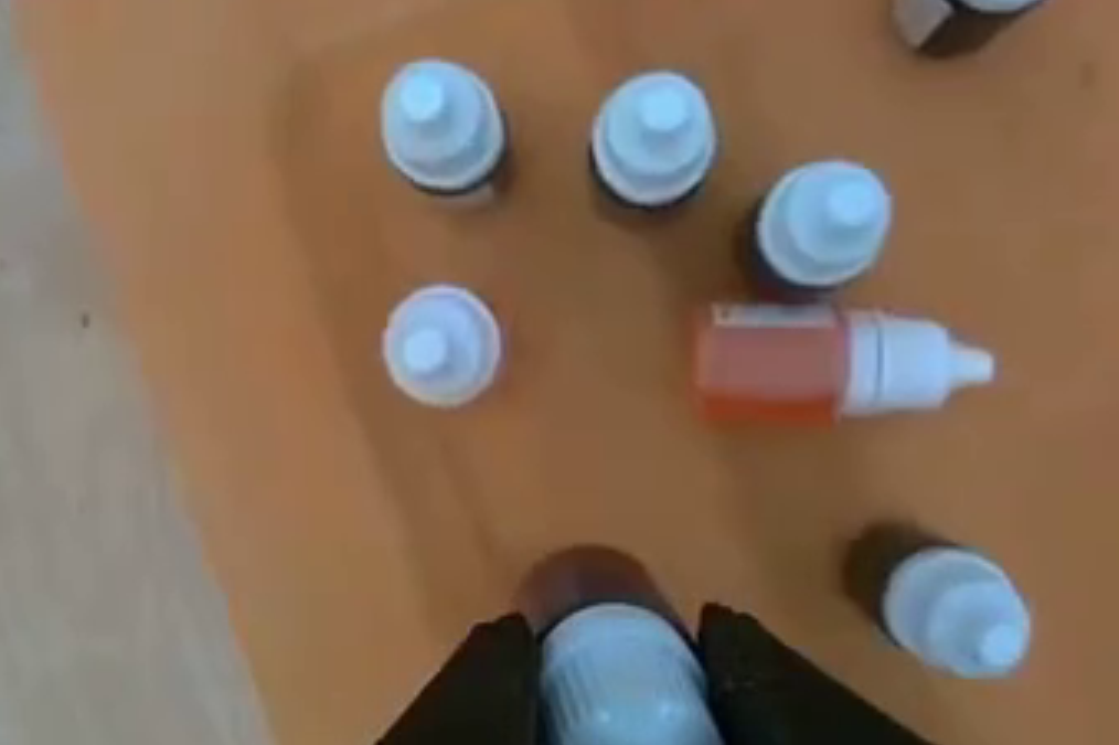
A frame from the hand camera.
Does the white cap located at [445, 332] surpass 3.6 cm in width? Return a boolean. -> False
